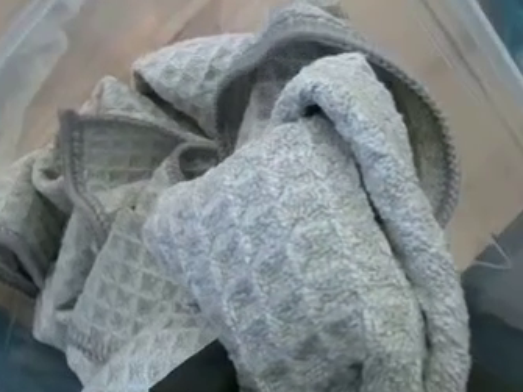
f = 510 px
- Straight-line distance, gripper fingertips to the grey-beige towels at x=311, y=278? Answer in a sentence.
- Distance from the claw tips to the grey-beige towels at x=311, y=278 is estimated at 36 mm.
